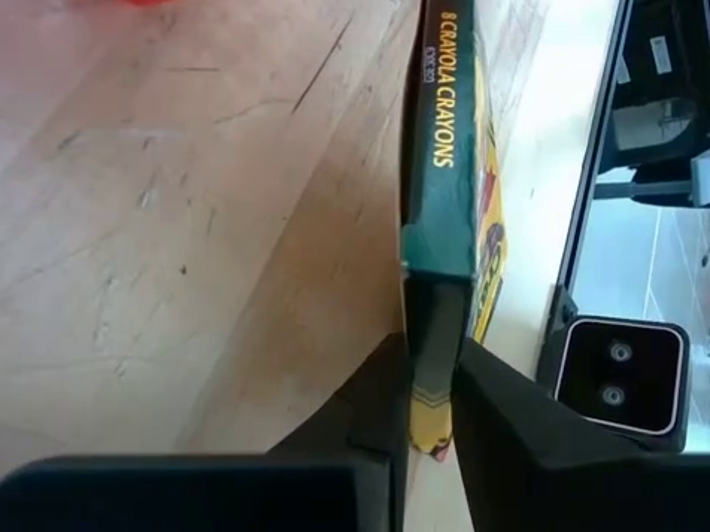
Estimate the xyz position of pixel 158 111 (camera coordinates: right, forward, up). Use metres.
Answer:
(-0.032, 0.081, 0.025)

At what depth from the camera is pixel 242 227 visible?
3.66 inches

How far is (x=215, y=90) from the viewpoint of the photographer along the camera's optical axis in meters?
0.089

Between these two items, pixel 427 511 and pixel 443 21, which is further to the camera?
pixel 427 511

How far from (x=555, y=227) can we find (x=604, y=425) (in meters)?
0.088

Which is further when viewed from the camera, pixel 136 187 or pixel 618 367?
pixel 618 367

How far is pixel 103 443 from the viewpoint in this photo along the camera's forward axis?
7.4 centimetres

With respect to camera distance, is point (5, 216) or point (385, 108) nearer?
point (5, 216)

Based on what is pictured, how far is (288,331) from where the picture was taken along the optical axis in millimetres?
101

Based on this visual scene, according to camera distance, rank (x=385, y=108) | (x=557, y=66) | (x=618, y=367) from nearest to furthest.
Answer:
1. (x=385, y=108)
2. (x=618, y=367)
3. (x=557, y=66)

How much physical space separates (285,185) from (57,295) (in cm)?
4.6

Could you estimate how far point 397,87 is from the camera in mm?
129

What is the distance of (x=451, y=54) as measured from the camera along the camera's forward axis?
69 millimetres

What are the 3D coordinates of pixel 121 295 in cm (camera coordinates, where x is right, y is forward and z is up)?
(-3.6, 7.6, -0.5)

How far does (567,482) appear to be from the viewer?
48 millimetres

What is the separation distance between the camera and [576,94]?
0.785 ft

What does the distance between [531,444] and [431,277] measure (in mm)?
24

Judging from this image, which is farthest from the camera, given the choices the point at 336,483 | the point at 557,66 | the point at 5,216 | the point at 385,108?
the point at 557,66

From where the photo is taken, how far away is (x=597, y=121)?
26.6cm

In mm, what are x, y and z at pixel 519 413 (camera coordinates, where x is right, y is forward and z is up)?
(24, 67, -21)

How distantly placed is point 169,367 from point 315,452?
36 mm

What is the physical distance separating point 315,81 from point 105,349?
0.069 m
